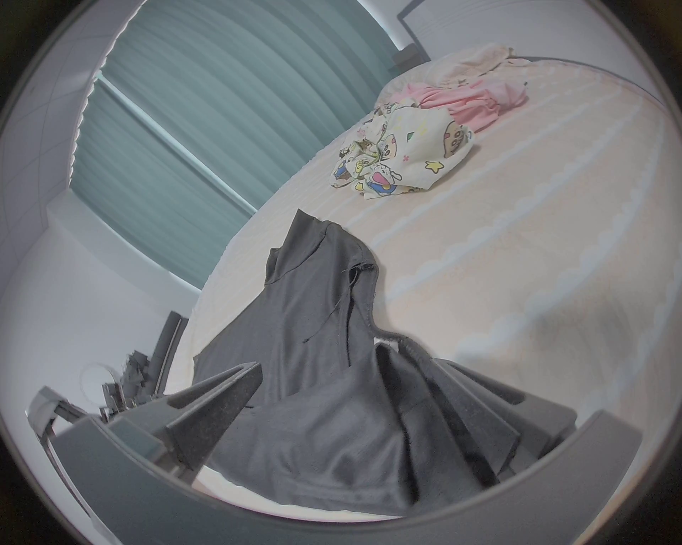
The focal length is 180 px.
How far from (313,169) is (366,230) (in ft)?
2.254

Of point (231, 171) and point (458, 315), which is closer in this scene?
point (458, 315)

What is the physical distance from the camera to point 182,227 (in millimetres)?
1550

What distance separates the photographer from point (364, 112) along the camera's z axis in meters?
1.141

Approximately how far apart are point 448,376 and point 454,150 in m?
0.250

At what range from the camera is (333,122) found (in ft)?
3.837

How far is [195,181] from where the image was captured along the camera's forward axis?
1283 mm

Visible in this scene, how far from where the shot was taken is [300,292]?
0.256m

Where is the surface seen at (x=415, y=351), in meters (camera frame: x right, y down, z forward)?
(0.050, 0.054, 0.114)

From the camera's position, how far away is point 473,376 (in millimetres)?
62

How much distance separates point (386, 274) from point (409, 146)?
0.155 m

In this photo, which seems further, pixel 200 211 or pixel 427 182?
pixel 200 211

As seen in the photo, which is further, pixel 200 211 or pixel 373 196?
pixel 200 211

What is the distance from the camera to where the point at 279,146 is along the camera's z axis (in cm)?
124.0

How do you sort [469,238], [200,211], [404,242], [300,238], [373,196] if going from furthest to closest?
1. [200,211]
2. [300,238]
3. [373,196]
4. [404,242]
5. [469,238]

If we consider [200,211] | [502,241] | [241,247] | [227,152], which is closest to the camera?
[502,241]

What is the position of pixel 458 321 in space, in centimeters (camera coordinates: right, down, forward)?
(8.6, 3.6, 11.9)

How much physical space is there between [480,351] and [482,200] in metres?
0.147

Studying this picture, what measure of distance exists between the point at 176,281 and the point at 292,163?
213.4cm

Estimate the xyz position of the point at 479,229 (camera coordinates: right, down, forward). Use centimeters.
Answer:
(12.7, -4.0, 14.2)

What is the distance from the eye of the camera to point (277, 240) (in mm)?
493

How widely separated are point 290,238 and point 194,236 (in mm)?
2020

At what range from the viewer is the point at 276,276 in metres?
0.335
